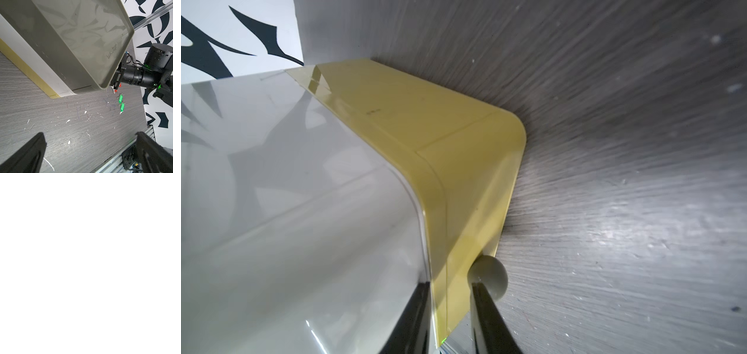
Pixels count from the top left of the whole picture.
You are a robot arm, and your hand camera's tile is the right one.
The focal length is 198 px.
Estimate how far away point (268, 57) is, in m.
0.403
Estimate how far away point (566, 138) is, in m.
0.095
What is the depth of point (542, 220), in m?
0.125
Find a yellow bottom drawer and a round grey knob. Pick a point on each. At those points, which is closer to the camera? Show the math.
Yellow bottom drawer: at (456, 154), depth ≈ 8.0 cm
Round grey knob: at (488, 277), depth ≈ 12.6 cm
Compare the depths: 8.0 < 12.6
Answer: yellow bottom drawer
